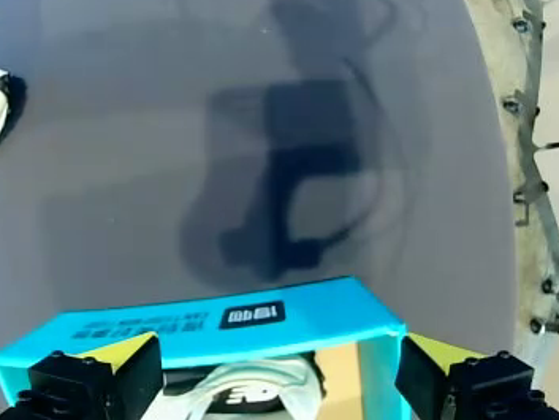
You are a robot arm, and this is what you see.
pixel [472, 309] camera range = 36.5 cm
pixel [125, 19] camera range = 33.5 cm
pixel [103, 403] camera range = 6.3 cm
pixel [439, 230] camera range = 35.8 cm
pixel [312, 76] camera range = 34.7 cm
